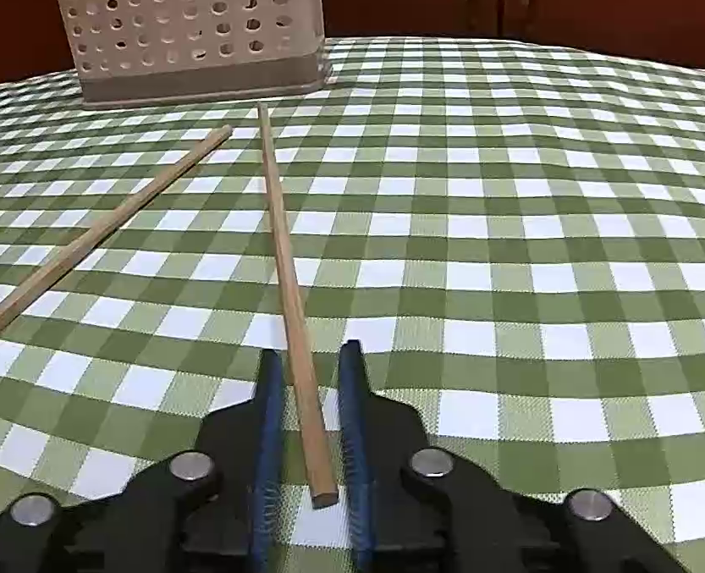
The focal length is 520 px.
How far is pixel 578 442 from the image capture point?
0.113 metres

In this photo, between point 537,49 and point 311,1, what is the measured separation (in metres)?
0.191

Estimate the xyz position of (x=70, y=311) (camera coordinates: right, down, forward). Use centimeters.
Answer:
(-9.6, 1.0, 15.9)

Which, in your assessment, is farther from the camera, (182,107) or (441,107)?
(182,107)

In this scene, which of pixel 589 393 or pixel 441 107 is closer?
pixel 589 393

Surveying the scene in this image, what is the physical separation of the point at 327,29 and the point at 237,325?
2.085ft

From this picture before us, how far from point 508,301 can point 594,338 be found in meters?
0.030

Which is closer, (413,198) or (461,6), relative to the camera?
(413,198)

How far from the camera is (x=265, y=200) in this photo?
209 mm

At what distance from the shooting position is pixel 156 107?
315 mm

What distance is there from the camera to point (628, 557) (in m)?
0.060

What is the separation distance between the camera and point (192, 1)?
268 mm

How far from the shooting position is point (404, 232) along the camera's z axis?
7.33 inches

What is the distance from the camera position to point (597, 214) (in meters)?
0.186

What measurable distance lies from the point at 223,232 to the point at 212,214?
0.60 inches

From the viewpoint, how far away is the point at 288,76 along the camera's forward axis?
0.990 feet

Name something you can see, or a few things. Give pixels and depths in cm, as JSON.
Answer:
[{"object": "holder", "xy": [185, 6], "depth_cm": 27.1}]

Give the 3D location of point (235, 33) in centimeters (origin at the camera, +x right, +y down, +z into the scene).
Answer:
(-6.9, -15.3, 28.3)
